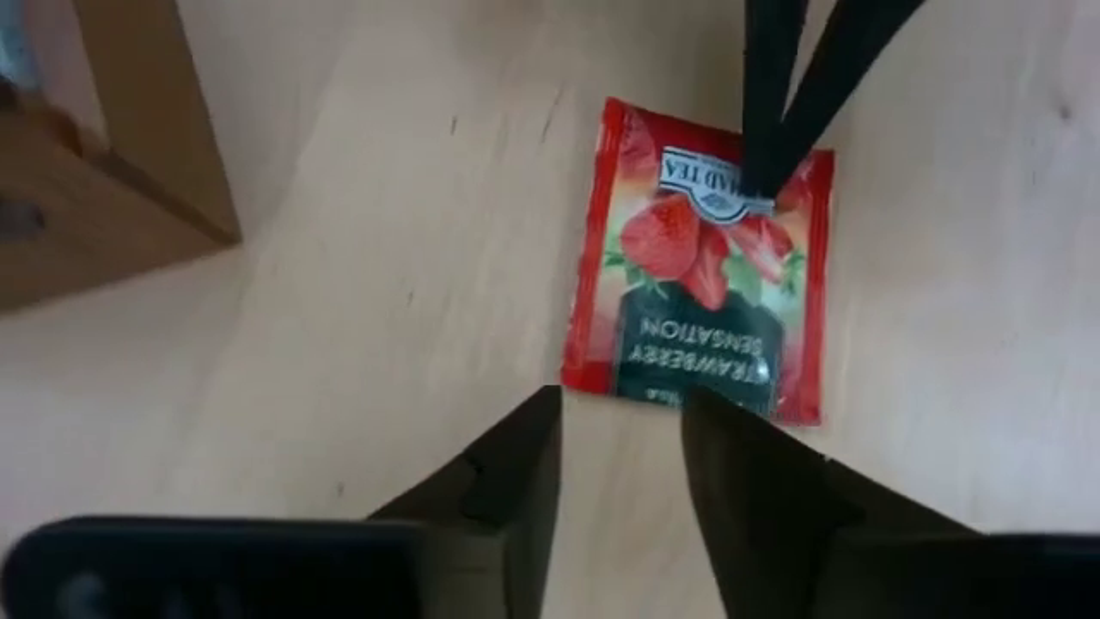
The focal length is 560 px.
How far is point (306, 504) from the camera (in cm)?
12.4
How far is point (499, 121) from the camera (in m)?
0.147
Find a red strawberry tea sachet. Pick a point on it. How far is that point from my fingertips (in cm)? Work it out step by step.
Where the fingertips would meet: pixel (606, 413), depth ~ 11.0 cm
Red strawberry tea sachet: pixel (700, 286), depth ~ 14.1 cm
Forward = object depth - fingertip depth = 14.1 - 11.0 = 3.1 cm
Right of the fingertips ~ 2.7 cm
Down from the fingertips ~ -2.7 cm
Straight-line distance = sqrt(forward**2 + right**2 + down**2) = sqrt(3.1**2 + 2.7**2 + (-2.7)**2) = 4.9 cm
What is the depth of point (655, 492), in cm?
13.3
